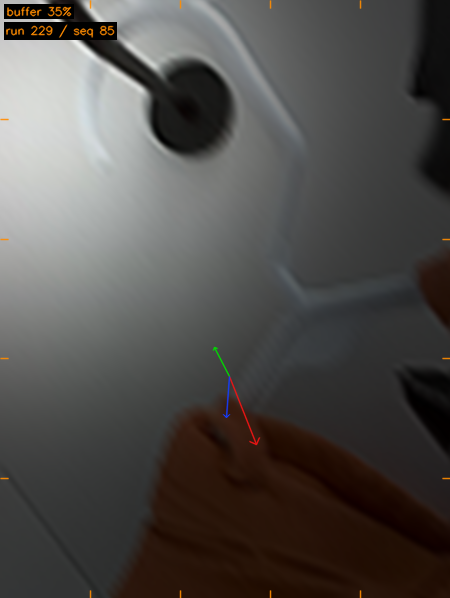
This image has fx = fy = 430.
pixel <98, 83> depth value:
23 cm.
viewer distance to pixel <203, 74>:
22 cm.
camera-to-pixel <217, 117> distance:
22 cm.
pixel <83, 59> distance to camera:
23 cm.
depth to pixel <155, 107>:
22 cm.
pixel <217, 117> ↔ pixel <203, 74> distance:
2 cm.
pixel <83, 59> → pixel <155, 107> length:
5 cm.
